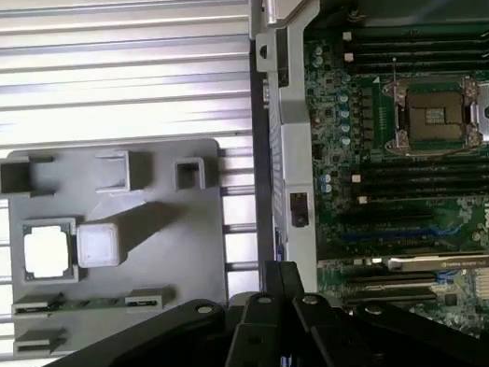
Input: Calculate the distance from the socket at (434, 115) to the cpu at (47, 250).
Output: About 15.8 inches
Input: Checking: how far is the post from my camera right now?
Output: About 9.2 inches
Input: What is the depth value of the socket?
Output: About 14.2 inches
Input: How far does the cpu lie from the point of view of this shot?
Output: About 14.0 inches
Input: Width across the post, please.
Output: About 1.0 inches
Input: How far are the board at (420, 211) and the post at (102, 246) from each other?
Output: About 11.5 inches
